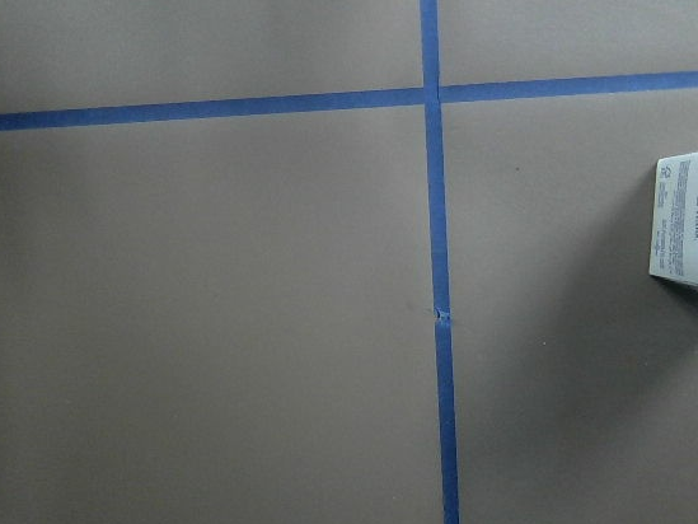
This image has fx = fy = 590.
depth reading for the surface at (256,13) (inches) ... 13.6
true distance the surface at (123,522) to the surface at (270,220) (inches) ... 8.5
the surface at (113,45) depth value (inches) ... 13.8
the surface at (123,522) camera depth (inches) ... 15.0
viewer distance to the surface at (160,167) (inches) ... 14.0
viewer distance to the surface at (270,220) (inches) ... 14.1
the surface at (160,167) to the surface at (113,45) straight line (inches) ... 3.0
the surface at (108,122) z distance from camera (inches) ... 13.9
